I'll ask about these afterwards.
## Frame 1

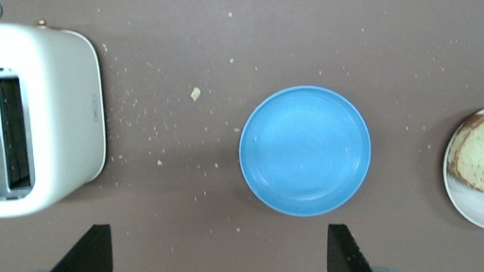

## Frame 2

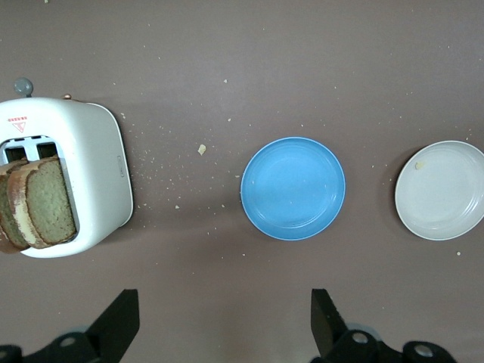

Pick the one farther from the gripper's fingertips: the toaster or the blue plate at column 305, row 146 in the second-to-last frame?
the blue plate
